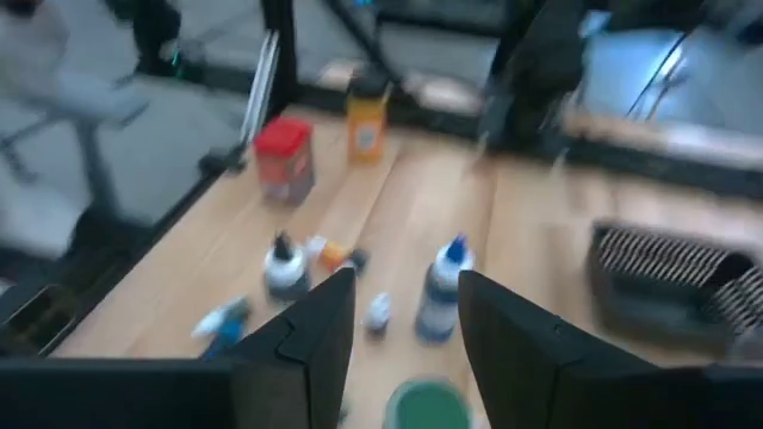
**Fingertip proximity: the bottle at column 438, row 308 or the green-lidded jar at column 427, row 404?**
green-lidded jar

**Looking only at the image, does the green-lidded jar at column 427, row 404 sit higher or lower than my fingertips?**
lower

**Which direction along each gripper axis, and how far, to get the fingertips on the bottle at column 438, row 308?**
right 3.5 cm, then down 11.8 cm, then forward 16.4 cm

